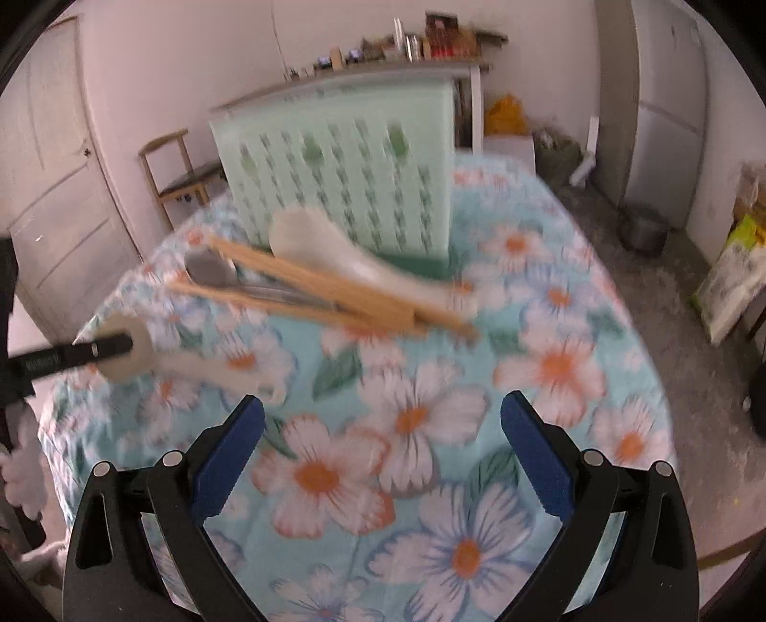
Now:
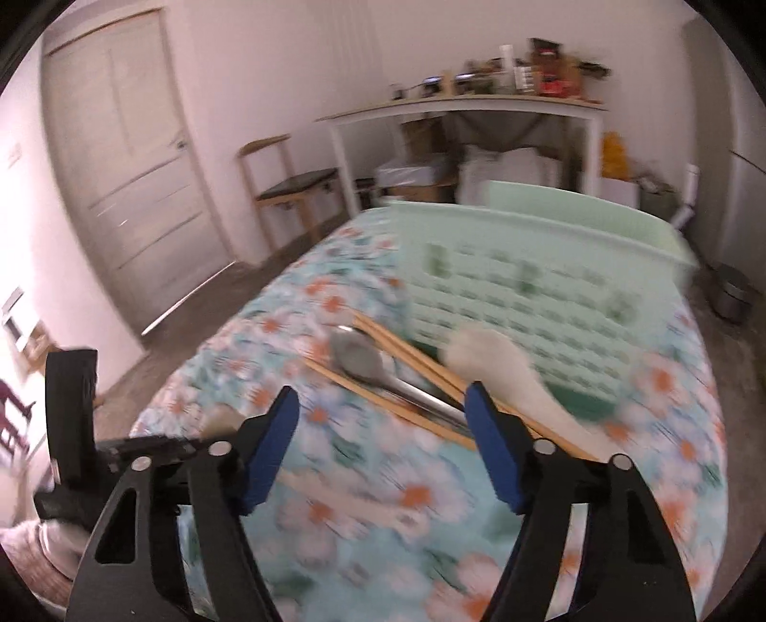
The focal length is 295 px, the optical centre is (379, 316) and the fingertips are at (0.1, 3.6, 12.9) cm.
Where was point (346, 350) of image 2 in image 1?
[201, 268]
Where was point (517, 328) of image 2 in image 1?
[321, 199]
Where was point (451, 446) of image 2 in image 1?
[277, 318]
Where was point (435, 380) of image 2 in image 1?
[265, 269]
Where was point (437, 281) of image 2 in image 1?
[252, 178]
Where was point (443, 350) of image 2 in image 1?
[271, 243]
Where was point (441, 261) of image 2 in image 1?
[251, 158]
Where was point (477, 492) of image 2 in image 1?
[300, 353]
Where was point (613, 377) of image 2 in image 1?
[424, 223]
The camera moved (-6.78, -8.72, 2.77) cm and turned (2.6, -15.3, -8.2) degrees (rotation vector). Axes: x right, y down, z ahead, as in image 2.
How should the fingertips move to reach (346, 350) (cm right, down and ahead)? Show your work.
Match in image 1: (201, 268)
Lens distortion: too large to triangulate
Estimated depth ≈ 27.2 cm
Right of the camera = (x - centre x) × depth / focal length = (346 - 379) × 27.2 / 295 = -3.0 cm
Down from the camera = (y - centre y) × depth / focal length = (350 - 316) × 27.2 / 295 = 3.1 cm
From the fingertips = (right, down, depth) - fingertips = (-3.0, 3.1, 27.2) - (0.1, 3.6, 12.9) = (-3.1, -0.5, 14.3) cm
Would closing now pinch that exact spot? no
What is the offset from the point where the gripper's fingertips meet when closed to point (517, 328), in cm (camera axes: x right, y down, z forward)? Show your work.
Match in image 1: (321, 199)
Lens distortion: too large to triangulate
Estimated depth ≈ 18.2 cm
Right of the camera ≈ 9.2 cm
Down from the camera ≈ 0.8 cm
From the fingertips = (right, down, depth) - fingertips = (9.2, 0.8, 18.2) - (0.1, 3.6, 12.9) = (9.1, -2.8, 5.3) cm
Would closing now pinch that exact spot? no
